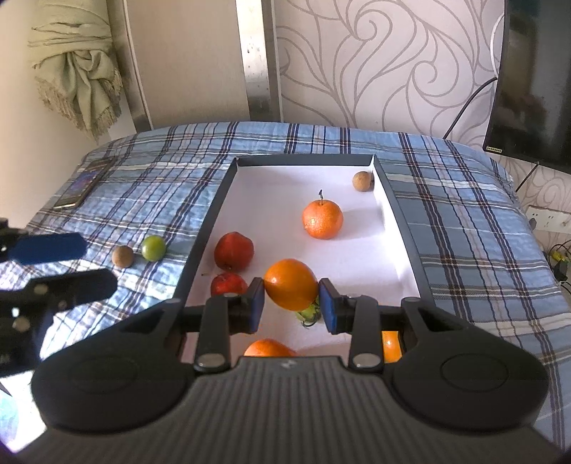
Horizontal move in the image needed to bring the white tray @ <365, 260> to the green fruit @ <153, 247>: left.
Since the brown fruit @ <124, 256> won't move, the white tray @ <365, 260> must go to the left in the image to meet it.
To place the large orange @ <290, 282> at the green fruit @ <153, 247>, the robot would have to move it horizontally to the left in the image.
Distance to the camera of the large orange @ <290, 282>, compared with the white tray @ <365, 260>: closer.
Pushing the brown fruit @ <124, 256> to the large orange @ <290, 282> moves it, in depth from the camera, closer
